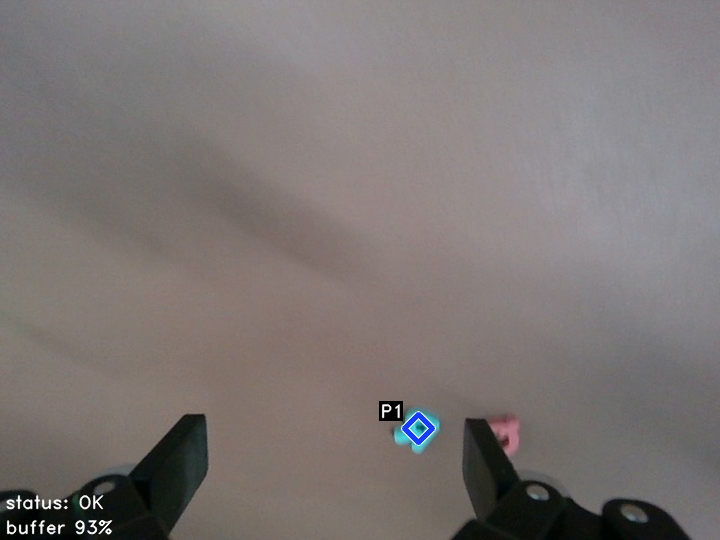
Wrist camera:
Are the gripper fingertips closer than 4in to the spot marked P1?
nope
